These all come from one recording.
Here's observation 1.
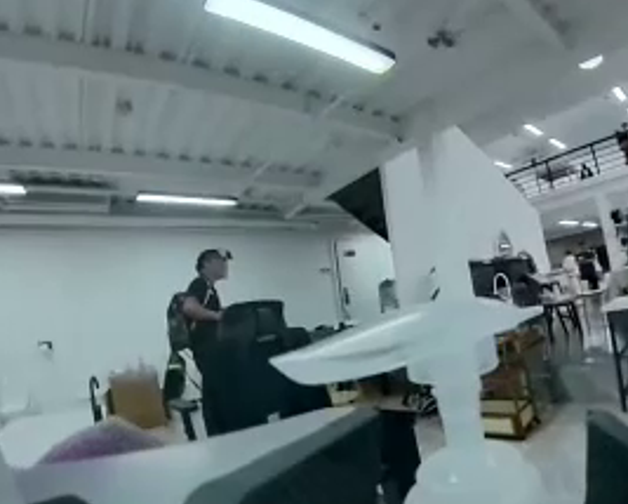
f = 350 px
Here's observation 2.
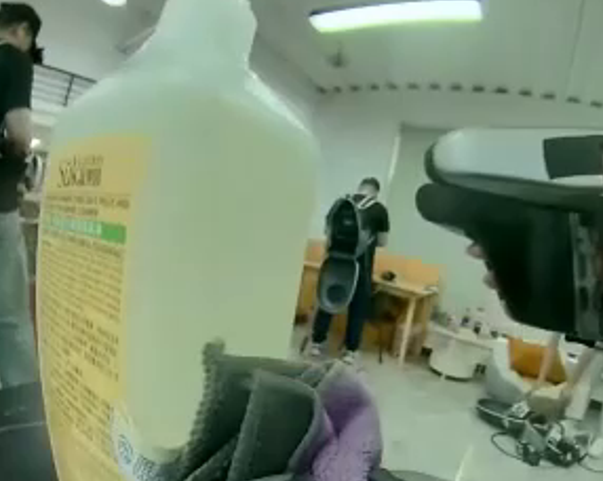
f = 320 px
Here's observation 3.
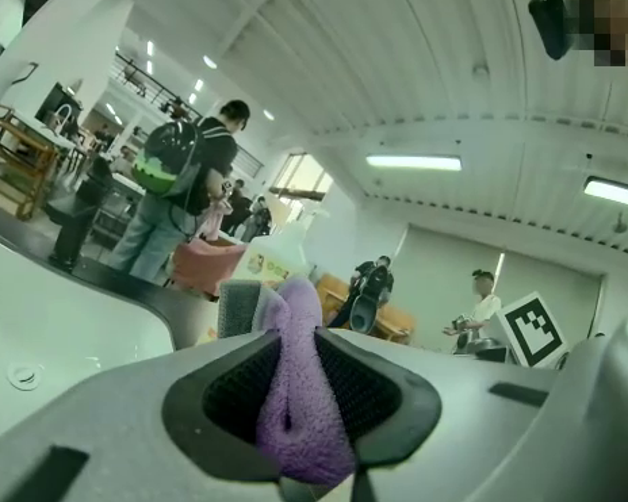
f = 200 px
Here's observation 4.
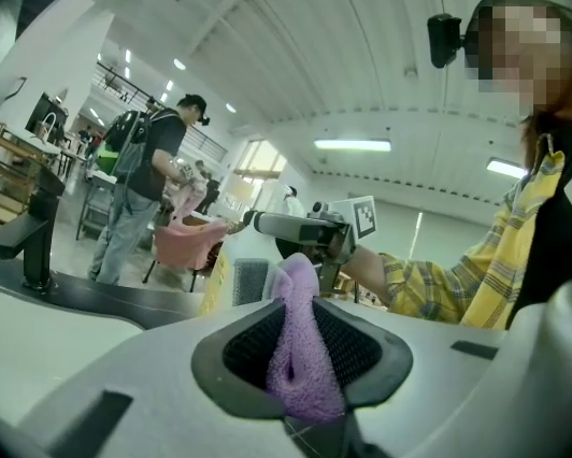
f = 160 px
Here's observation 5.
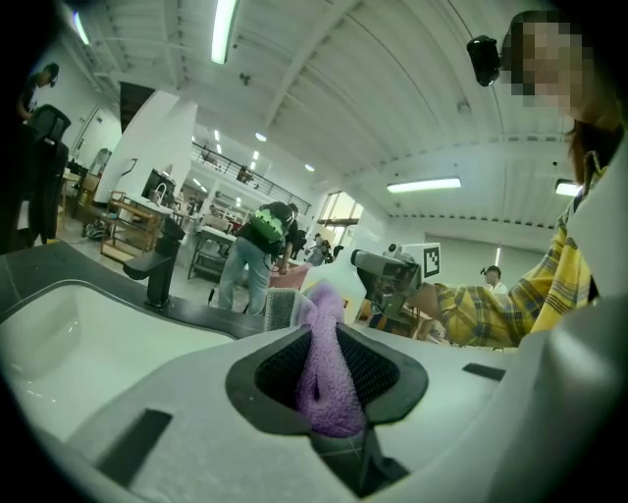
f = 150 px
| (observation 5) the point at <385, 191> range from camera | 3.21 meters |
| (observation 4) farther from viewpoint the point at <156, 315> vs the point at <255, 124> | The point at <255, 124> |
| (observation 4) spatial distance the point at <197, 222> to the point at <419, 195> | 4.37 meters |
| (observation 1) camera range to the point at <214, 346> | 1.65 meters |
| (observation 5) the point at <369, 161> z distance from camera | 2.46 meters |
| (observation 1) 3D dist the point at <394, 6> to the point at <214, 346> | 2.31 meters |
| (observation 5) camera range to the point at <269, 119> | 1.88 meters |
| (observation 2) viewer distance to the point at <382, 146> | 4.08 meters |
